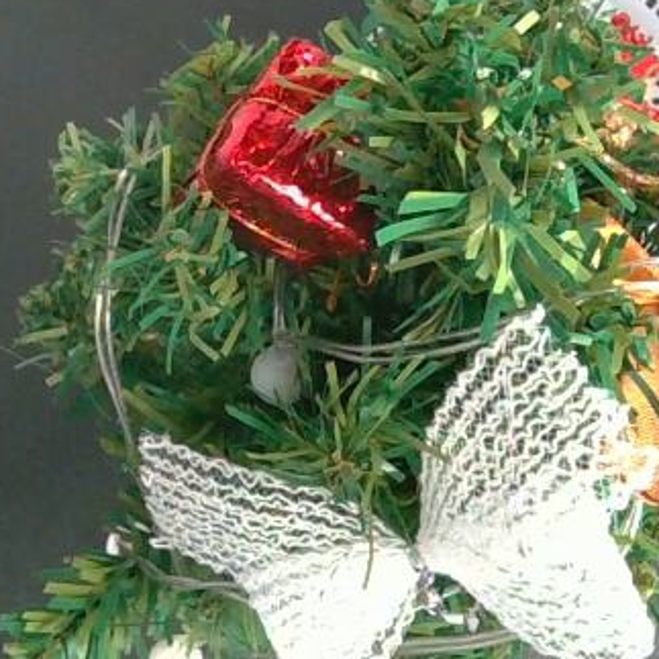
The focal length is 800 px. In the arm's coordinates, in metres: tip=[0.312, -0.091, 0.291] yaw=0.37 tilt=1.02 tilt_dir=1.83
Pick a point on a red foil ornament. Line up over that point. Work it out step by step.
Red foil ornament: pixel (284, 188)
Going straight down, the gripper lands at: (229, 628)
Error right in the image ≈ -0.001 m
Error up in the image ≈ 0.068 m
Image right, in the arm's axes = (cos(yaw), sin(yaw)) = (cos(0.37), sin(0.37)) = (0.932, 0.362)
Image up, in the arm's axes = (-sin(yaw), cos(yaw)) = (-0.362, 0.932)
Move = error right * image right + error up * image up = -0.001 * (0.932, 0.362) + 0.068 * (-0.362, 0.932) = (-0.026, 0.063) m
New position = tip + move = (0.312, -0.091) + (-0.026, 0.063) = (0.286, -0.028) m
Length of the move = sqrt((-0.026)^2 + 0.063^2) = 0.068 m
Lined up before the move (within 0.02 m)? 0.068 >= 0.02, so no
